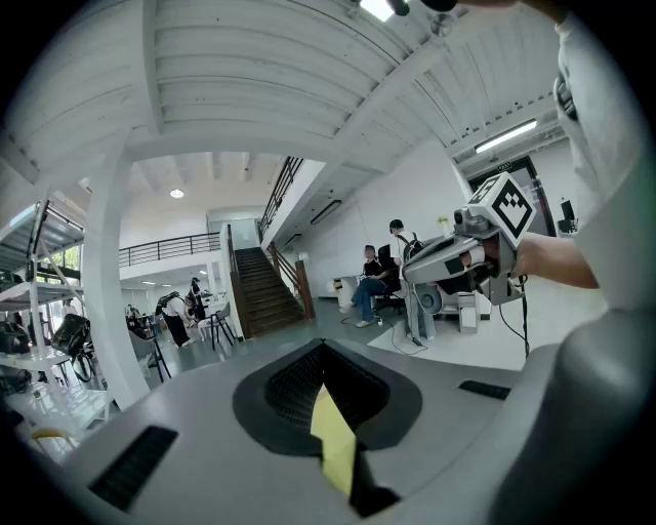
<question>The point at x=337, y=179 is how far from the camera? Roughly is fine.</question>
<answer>279 centimetres.</answer>
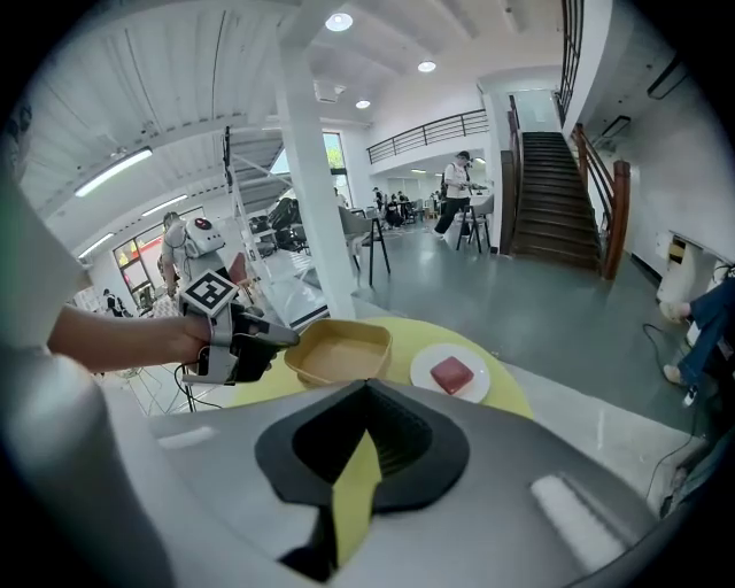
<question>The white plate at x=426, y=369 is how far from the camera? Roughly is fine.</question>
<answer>32 centimetres.</answer>
